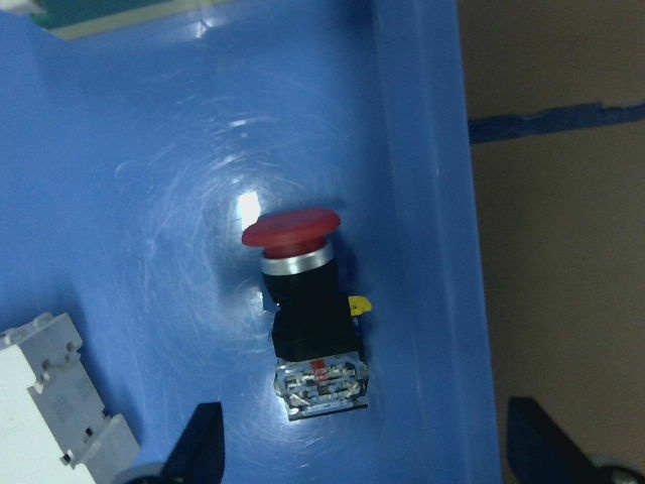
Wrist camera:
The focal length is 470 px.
### Which border of the image, left or right, is farther from the white breaker at <61, 404>?
[A] right
[B] left
A

### To slide the white breaker at <61, 404> toward the centre of the photo, which side of it should you push on, left or right?
[A] right
[B] left
B

